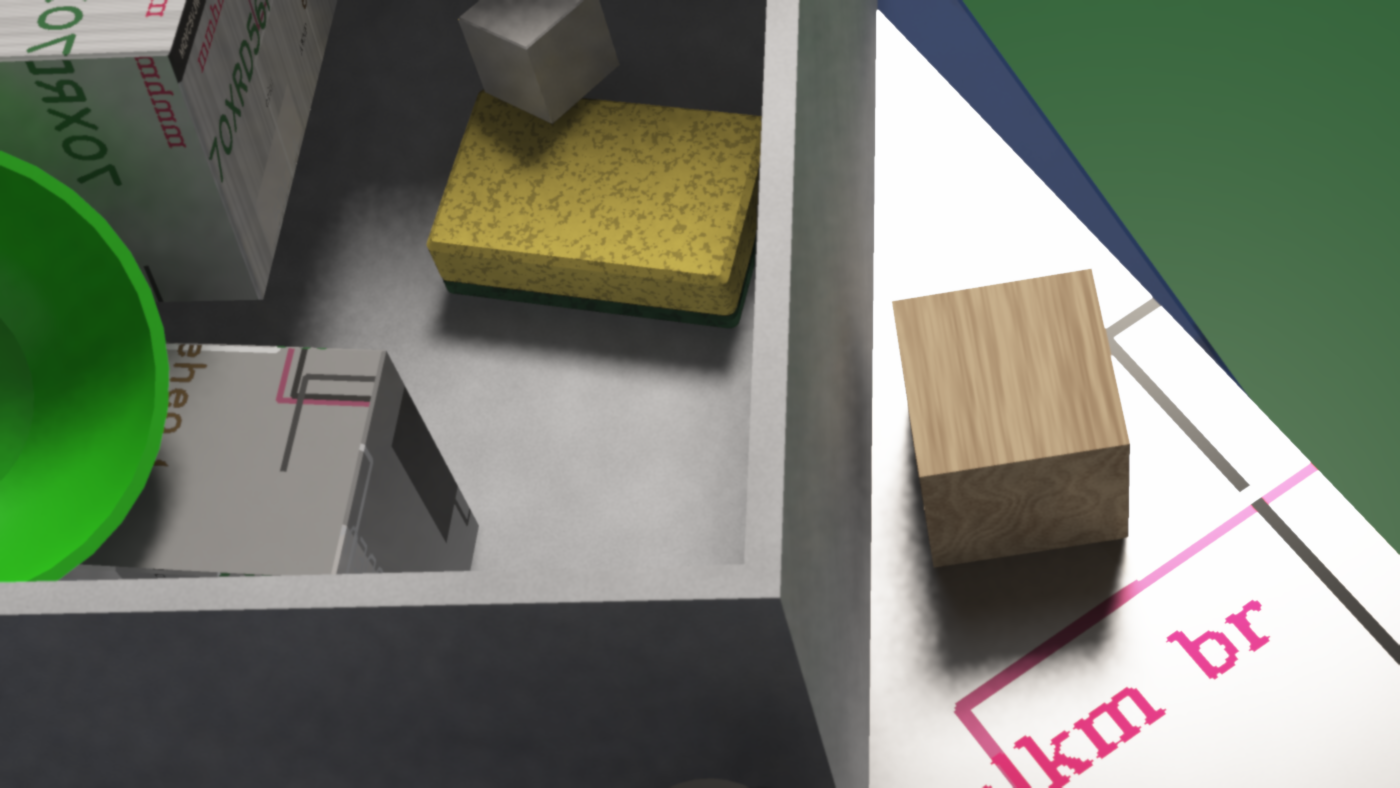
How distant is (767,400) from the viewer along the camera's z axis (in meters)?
0.421

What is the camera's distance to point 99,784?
502 millimetres

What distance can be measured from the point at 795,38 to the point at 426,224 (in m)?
0.223

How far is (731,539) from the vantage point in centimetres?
59.6

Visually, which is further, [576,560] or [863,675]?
[576,560]

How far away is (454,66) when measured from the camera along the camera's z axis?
2.258 feet

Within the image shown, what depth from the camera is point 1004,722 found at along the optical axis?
0.563 metres

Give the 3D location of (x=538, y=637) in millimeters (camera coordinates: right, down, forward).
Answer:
(-30, 45, 421)

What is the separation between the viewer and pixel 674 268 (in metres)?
0.610

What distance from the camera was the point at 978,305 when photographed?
1.851ft

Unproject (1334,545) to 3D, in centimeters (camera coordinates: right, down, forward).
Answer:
(15.8, 3.8, 57.2)

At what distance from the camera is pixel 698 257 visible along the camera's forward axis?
0.611 m

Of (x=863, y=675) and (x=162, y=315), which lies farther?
(x=162, y=315)

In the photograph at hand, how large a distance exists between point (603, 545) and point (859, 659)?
0.086 metres

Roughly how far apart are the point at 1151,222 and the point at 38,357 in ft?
3.898

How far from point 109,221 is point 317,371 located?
0.066m

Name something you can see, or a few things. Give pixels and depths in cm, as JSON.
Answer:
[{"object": "sponge", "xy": [604, 210], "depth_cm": 62.3}]
